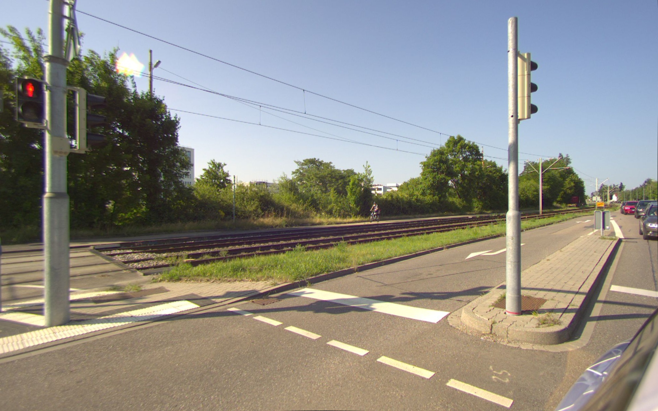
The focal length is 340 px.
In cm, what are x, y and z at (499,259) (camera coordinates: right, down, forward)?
(447, 144, 872)

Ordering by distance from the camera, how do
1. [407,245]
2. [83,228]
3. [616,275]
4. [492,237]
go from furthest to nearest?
[83,228], [492,237], [407,245], [616,275]

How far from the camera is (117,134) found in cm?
1962

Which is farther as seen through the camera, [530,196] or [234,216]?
[530,196]

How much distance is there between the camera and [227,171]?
4414cm

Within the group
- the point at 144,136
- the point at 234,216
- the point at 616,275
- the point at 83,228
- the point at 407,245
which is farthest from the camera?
the point at 234,216

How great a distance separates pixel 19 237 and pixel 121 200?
16.9ft

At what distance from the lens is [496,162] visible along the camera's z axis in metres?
60.6

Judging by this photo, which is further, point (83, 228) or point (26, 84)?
point (83, 228)

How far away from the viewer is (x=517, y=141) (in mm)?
4162

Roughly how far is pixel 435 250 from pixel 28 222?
1979cm

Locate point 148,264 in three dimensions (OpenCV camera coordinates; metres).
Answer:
(-5.15, 1.76, 9.94)

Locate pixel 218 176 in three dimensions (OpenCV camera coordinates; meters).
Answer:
(-14.02, -3.20, 44.82)

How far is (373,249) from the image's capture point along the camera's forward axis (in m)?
10.8

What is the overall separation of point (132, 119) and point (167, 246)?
8.32 m

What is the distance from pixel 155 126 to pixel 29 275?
14.0 metres

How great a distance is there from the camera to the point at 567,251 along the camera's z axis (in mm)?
9404

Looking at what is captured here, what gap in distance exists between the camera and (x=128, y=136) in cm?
1905

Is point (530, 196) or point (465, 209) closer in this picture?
point (465, 209)

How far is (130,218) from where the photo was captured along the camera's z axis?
73.1 ft

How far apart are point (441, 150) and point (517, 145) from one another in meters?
46.0

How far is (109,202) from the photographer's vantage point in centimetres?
2041

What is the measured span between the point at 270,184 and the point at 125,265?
2547cm
